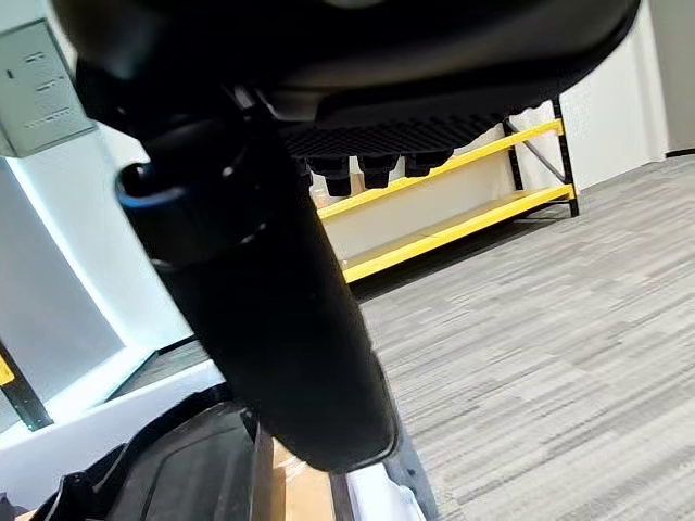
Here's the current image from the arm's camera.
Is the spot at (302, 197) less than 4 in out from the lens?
yes
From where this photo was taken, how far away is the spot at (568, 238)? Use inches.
~63.9 in
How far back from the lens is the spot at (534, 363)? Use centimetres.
~86.7 cm
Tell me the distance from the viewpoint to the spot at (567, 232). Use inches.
~66.9 in
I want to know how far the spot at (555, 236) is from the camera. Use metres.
~1.727 m
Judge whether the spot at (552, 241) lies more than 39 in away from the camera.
yes
